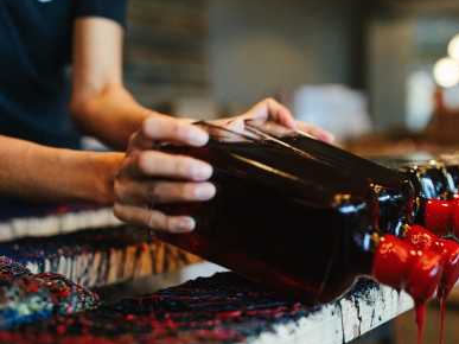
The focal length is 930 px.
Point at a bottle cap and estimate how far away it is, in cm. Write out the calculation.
Pixel: (425, 274)
Edges: (415, 303), (432, 249)
Apparent span = √((432 - 415)² + (303 - 249)²) = 57 px
Actual span ≈ 3.6 cm
Distance = focal length · actual span / apparent span = 930 · 3.6 / 57 = 58.7 cm
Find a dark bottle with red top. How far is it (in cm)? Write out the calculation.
Pixel: (299, 222)
Edges: (164, 148), (439, 274)
Apparent span = √((439 - 164)² + (274 - 148)²) = 302 px
Actual span ≈ 20.6 cm
Distance = focal length · actual span / apparent span = 930 · 20.6 / 302 = 63.4 cm
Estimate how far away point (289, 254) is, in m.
0.638
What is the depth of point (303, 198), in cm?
62.4
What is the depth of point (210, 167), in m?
0.652
